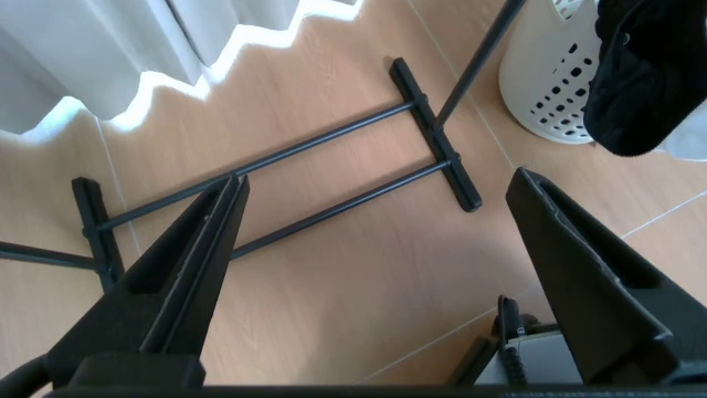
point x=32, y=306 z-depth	70.0 centimetres
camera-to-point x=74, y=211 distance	75.6 centimetres
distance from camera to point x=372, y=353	71.1 centimetres
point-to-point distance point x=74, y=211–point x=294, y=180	46.4 centimetres
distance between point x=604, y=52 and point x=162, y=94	86.7 centimetres
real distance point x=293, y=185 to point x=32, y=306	55.8 centimetres
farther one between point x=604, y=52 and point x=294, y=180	Point x=294, y=180
